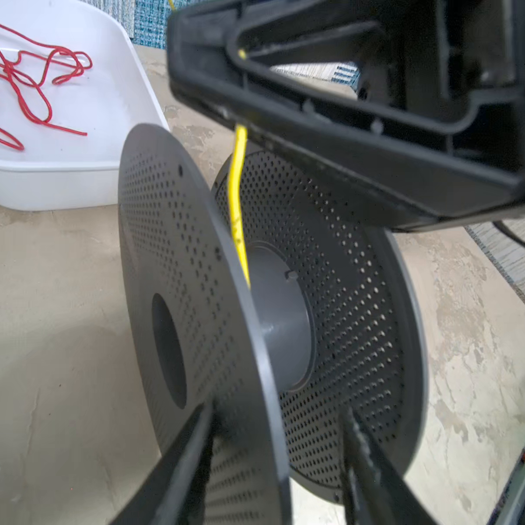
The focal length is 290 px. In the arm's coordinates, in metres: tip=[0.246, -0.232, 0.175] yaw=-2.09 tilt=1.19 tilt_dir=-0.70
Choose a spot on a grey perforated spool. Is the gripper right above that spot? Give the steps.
Grey perforated spool: at (201, 351)
Going straight down, the gripper lands at: (181, 474)
Gap right in the image ≈ -0.027 m (measured in the arm's xy plane; from this camera angle, the point appears right of the landing spot)
Gap up in the image ≈ 0.017 m
Image right, in the arm's axes = (cos(yaw), sin(yaw)) = (cos(-2.09), sin(-2.09)) = (-0.496, -0.868)
Image up, in the arm's axes = (-sin(yaw), cos(yaw)) = (0.868, -0.496)
Move = gap right × image right + gap up × image up = -0.027 × (-0.496, -0.868) + 0.017 × (0.868, -0.496) = (0.028, 0.015) m
Goal = tip + move = (0.246, -0.232) + (0.028, 0.015) = (0.274, -0.217) m
Distance to move = √(0.028² + 0.015²) = 0.032 m
Lined up (within 0.02 m)? 0.032 ≥ 0.02, so no
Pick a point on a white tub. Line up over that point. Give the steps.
White tub: at (64, 172)
Going straight down, the gripper lands at: (181, 474)
Gap right in the image ≈ -0.133 m
Gap up in the image ≈ 0.170 m
Image right, in the arm's axes = (cos(yaw), sin(yaw)) = (cos(-2.09), sin(-2.09)) = (-0.496, -0.868)
Image up, in the arm's axes = (-sin(yaw), cos(yaw)) = (0.868, -0.496)
Move = gap right × image right + gap up × image up = -0.133 × (-0.496, -0.868) + 0.170 × (0.868, -0.496) = (0.214, 0.031) m
Goal = tip + move = (0.246, -0.232) + (0.214, 0.031) = (0.460, -0.201) m
Distance to move = √(0.214² + 0.031²) = 0.216 m
Lined up to begin with (within 0.02 m)? 0.216 ≥ 0.02, so no
